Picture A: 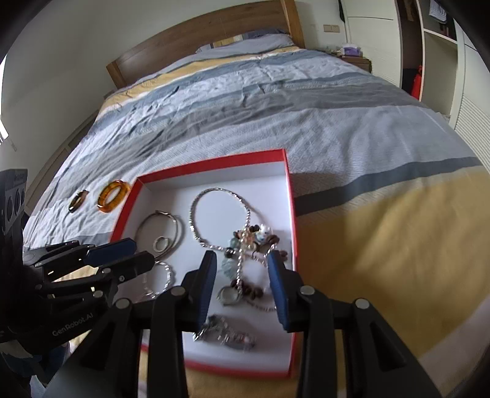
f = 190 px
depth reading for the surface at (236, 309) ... 144 millimetres
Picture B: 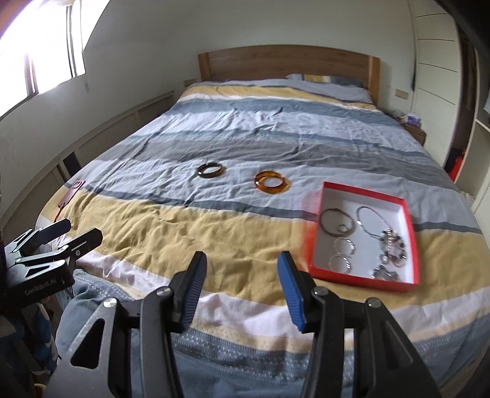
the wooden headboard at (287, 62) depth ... 1359 millimetres
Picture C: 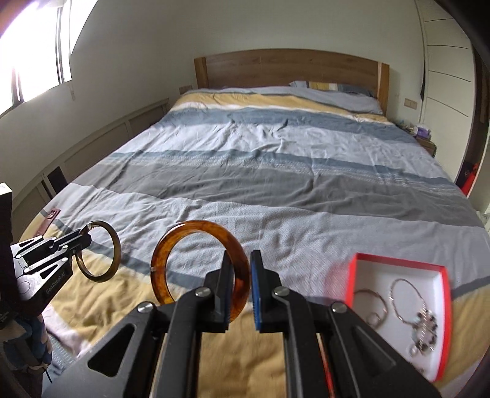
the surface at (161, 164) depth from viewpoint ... 571 millimetres
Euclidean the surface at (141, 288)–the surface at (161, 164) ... 431 millimetres
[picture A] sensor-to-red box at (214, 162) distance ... 209 millimetres
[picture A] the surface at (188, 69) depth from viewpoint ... 983 millimetres
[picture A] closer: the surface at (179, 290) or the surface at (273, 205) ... the surface at (179, 290)
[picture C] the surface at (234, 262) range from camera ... 107 millimetres
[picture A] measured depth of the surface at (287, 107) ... 317 millimetres
